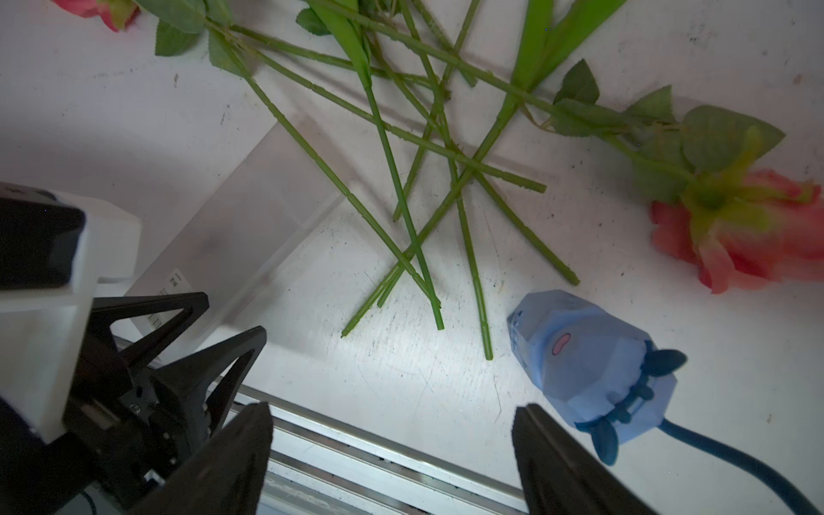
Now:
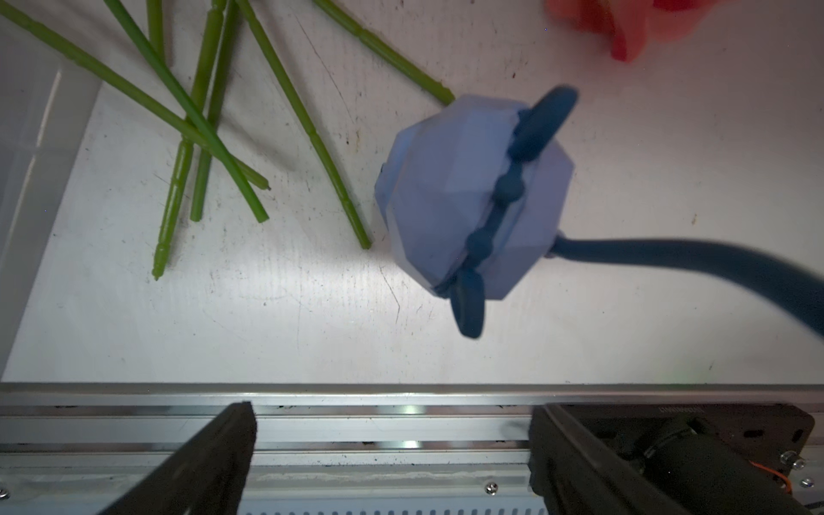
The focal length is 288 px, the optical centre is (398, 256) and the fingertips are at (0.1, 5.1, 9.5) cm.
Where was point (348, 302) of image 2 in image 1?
[462, 394]
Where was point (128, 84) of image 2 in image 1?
[373, 220]
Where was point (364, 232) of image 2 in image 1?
[490, 348]
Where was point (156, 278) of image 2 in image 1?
[341, 336]
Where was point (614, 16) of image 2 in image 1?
[704, 265]
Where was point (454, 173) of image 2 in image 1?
[609, 369]
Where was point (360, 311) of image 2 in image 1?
[469, 404]
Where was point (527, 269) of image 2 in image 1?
[642, 432]
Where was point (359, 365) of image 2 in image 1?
[457, 447]
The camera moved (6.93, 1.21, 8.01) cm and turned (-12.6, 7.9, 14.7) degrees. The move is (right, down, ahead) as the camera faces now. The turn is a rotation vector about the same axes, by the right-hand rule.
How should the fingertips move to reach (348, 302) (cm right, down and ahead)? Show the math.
In image 1: (462, 394)
Lens distortion: small
With the camera's turn undone = (462, 394) rotated by (12.6, -7.9, -14.7) degrees = (441, 307)
Parallax in x = 441 − 348 = 93 px
Pixels from centre = 441 − 398 = 43 px
Depth = (focal length × move right − pixels from centre × move ahead) ÷ parallax = (288 × 6.93 − 43 × 8.01) ÷ 93 = (1995.84 − 344.43) ÷ 93 = 1651.41 ÷ 93 = 17.8 cm
Right of the camera ≈ -3.1 cm
Down from the camera ≈ 2.6 cm
Offset = (right, down, depth) − fingertips = (-3.1, 2.6, 17.8) − (0.1, 5.1, 9.5) = (-3.2, -2.5, 8.3) cm
Between the fingers? no
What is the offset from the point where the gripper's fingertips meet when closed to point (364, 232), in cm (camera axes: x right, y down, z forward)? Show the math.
In image 1: (490, 348)
Lens distortion: small
With the camera's turn undone = (490, 348) rotated by (12.6, -7.9, -14.7) degrees = (457, 261)
Parallax in x = 457 − 364 = 93 px
Pixels from centre = 457 − 398 = 59 px
Depth = (focal length × move right − pixels from centre × move ahead) ÷ parallax = (288 × 6.93 − 59 × 8.01) ÷ 93 = (1995.84 − 472.59) ÷ 93 = 1523.25 ÷ 93 = 16.4 cm
Right of the camera = (x − centre x) × depth ÷ focal length = (364 − 398) × 16.4 ÷ 288 = -1.9 cm
Down from the camera = (y − centre y) × depth ÷ focal length = (232 − 256) × 16.4 ÷ 288 = -1.4 cm
Offset = (right, down, depth) − fingertips = (-1.9, -1.4, 16.4) − (0.1, 5.1, 9.5) = (-2.0, -6.5, 6.9) cm
Between the fingers? no
